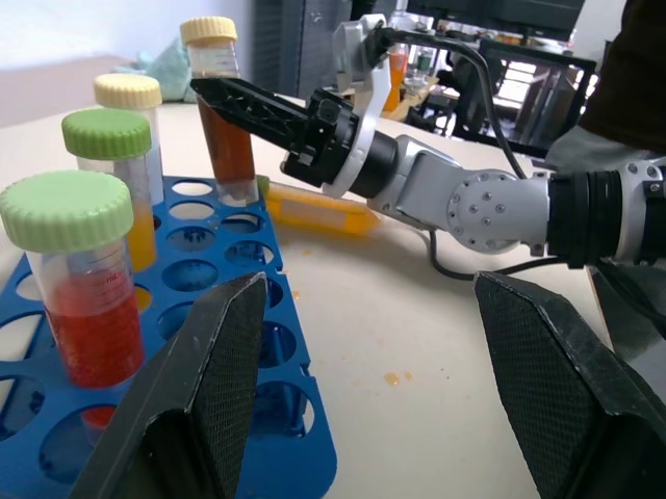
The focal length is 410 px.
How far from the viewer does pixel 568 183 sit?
0.847ft

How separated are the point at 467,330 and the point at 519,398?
0.20 meters

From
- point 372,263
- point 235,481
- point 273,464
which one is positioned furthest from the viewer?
point 372,263

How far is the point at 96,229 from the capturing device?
0.11 metres

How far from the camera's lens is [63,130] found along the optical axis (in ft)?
0.54

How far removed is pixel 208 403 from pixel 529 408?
0.06 metres

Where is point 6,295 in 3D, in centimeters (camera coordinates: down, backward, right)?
(2.0, -17.4, -14.2)

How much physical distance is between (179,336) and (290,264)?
0.763ft

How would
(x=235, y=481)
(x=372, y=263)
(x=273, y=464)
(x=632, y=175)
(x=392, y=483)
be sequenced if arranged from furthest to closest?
(x=372, y=263), (x=632, y=175), (x=392, y=483), (x=273, y=464), (x=235, y=481)

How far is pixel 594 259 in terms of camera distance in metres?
0.26

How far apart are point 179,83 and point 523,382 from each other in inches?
23.98

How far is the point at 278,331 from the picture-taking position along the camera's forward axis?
18.9 centimetres

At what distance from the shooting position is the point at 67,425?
144 mm

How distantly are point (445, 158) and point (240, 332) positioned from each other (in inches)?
9.30

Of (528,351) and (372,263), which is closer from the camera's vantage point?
(528,351)

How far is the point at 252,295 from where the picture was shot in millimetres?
94

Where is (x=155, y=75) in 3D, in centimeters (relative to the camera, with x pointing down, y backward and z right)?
(-24.6, -56.8, -25.0)

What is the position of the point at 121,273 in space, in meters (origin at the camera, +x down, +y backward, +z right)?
(0.008, -0.132, -0.069)

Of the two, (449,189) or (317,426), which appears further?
(449,189)

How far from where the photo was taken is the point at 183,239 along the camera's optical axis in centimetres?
23.7

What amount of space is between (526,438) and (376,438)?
13.0 cm

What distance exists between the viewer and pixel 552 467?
6.9cm
